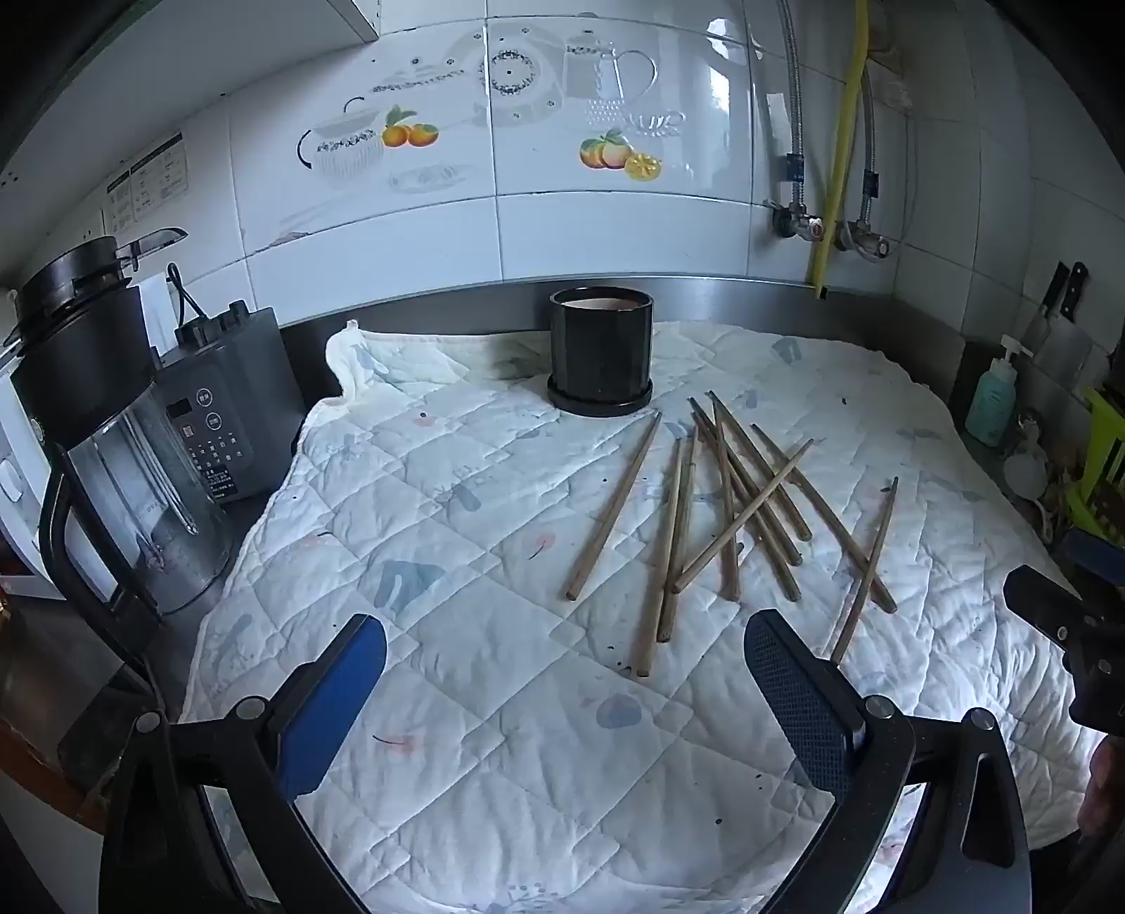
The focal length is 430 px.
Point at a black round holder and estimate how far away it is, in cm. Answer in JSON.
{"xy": [599, 325], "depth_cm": 37.7}
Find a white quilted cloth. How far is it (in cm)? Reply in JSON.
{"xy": [505, 773], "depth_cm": 17.3}
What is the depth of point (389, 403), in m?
0.468
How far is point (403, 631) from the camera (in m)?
0.239
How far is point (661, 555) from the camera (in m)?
0.282
